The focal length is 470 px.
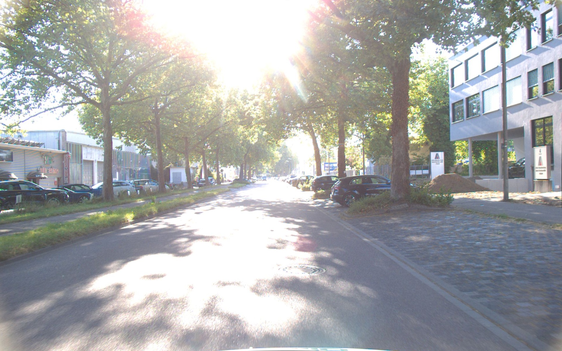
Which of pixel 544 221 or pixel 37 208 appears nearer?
pixel 544 221

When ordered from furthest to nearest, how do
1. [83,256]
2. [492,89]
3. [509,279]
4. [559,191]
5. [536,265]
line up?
[492,89] → [559,191] → [83,256] → [536,265] → [509,279]

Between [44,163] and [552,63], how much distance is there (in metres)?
47.6

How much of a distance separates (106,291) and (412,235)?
7.29 meters

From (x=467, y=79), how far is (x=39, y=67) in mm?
35022

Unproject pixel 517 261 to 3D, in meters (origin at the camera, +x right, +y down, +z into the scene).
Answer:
(3.75, 1.37, 7.62)

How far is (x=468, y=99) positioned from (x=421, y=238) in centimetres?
3603

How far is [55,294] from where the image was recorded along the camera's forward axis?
21.0ft

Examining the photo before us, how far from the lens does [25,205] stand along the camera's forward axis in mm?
20479

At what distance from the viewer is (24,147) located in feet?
152

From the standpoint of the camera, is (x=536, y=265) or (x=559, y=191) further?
(x=559, y=191)

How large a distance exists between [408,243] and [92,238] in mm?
8284

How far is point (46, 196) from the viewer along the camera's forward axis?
22681 mm

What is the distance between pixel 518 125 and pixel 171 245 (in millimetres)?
33528

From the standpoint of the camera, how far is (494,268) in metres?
7.31

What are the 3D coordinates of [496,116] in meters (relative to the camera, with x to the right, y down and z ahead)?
(16.95, -4.32, 38.00)

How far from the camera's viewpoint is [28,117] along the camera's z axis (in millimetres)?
28102

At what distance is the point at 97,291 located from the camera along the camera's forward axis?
6.49 metres

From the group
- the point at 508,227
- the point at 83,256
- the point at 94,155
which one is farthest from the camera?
the point at 94,155

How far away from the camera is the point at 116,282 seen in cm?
689

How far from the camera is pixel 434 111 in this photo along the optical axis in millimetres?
73151

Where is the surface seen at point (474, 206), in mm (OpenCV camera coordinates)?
(6622, 1114, 16574)

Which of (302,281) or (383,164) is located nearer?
(302,281)
